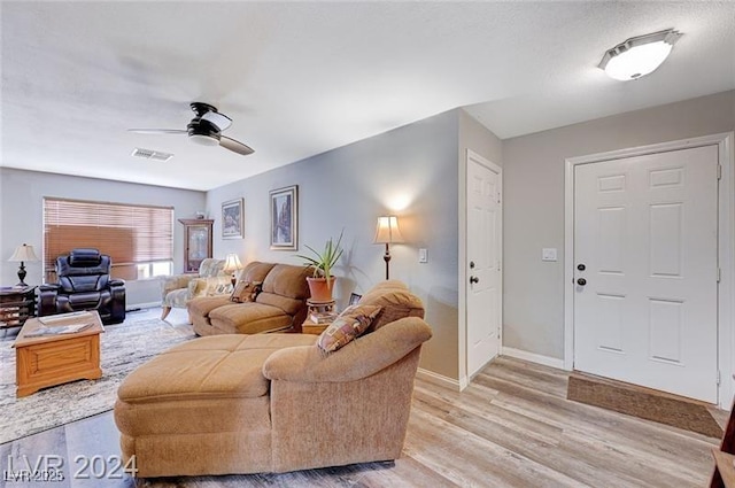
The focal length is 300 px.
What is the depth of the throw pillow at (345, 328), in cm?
158.0
